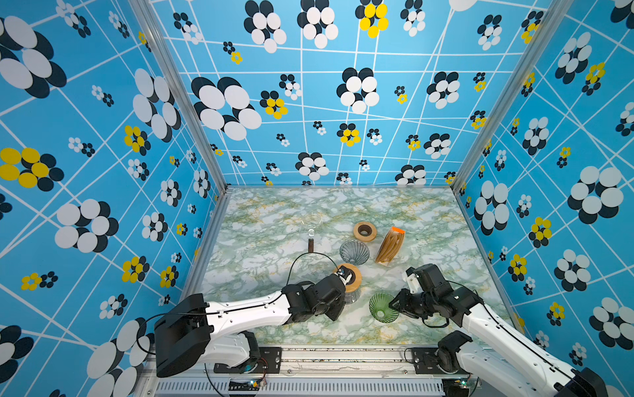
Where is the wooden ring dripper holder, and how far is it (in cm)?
(350, 288), 79.4 cm
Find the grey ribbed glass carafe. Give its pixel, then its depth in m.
(349, 297), 0.838 m
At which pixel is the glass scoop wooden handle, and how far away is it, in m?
(311, 242), 0.945 m
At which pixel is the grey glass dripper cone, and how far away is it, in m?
(354, 252), 0.949 m
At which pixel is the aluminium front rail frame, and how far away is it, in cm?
(305, 371), 74.0 cm
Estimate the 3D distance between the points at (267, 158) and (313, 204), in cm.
30.8
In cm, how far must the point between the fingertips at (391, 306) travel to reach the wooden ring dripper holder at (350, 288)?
15.2
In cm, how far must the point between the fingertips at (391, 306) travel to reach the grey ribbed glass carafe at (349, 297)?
14.1
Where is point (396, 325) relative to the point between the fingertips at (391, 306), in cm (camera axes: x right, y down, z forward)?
2.1, 7.0, 1.6
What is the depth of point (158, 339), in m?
0.446
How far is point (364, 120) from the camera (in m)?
1.005
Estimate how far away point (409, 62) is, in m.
0.837
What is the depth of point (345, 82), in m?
0.888
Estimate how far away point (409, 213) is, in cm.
112.5
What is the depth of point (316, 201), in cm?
117.2
